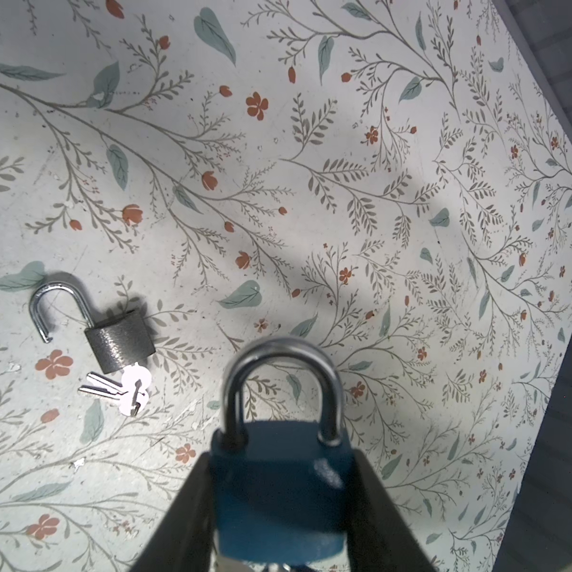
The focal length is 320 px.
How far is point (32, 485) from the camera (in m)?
0.190
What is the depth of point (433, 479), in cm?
38.5
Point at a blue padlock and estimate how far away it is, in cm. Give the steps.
Position in the image: (282, 465)
Opposite edges: (210, 451), (352, 451)
Size in pixels = 352 - 210 = 142 px
Actual size ≈ 3.5 cm
Depth = focal length * actual size / size in pixels = 320 * 3.5 / 142 = 7.9 cm
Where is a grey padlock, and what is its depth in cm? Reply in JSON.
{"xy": [120, 342], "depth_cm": 19.1}
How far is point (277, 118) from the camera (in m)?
0.232
